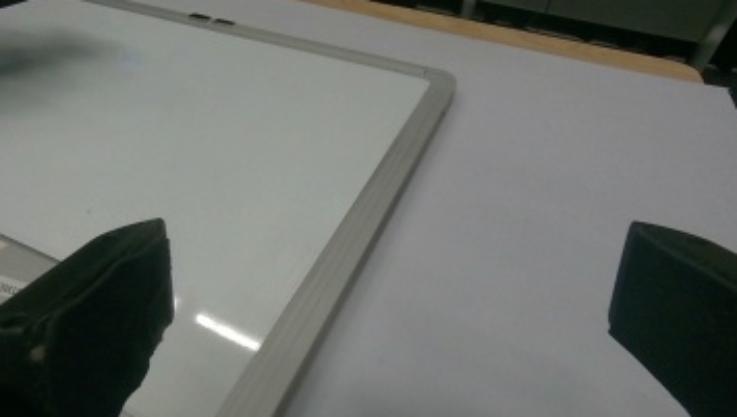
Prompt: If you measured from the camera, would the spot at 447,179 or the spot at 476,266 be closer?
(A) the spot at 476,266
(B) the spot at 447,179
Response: (A) the spot at 476,266

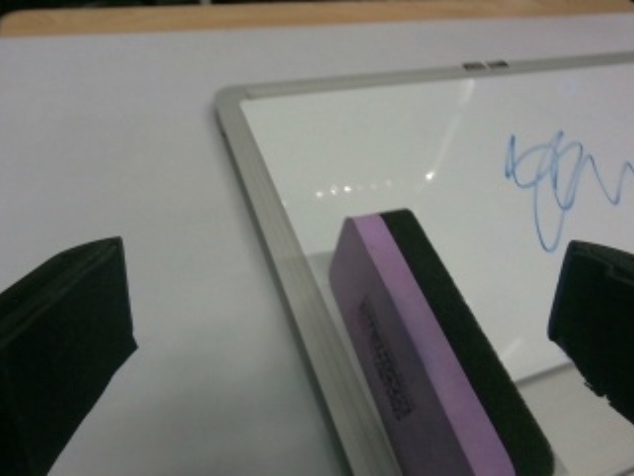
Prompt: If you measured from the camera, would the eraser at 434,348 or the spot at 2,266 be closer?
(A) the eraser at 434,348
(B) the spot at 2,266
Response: (A) the eraser at 434,348

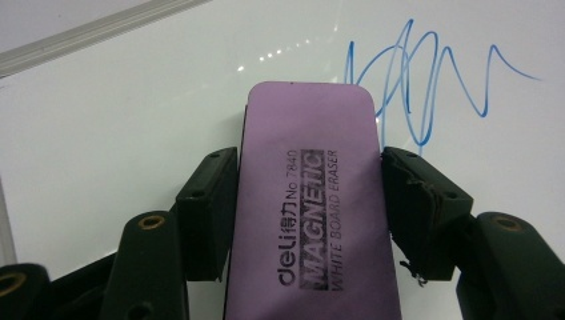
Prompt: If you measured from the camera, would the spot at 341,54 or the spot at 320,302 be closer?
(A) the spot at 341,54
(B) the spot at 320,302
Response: (B) the spot at 320,302

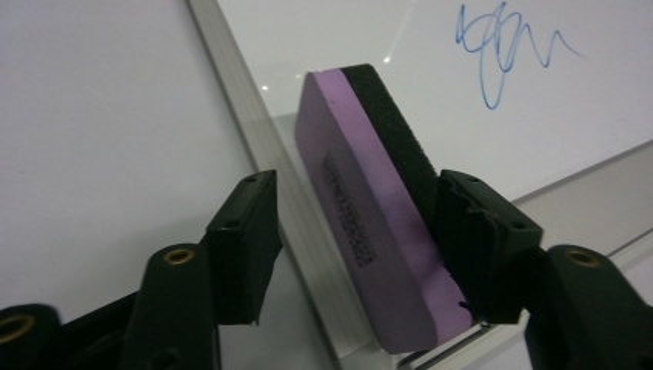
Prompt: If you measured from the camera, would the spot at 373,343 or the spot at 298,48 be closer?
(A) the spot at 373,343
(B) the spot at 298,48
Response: (A) the spot at 373,343

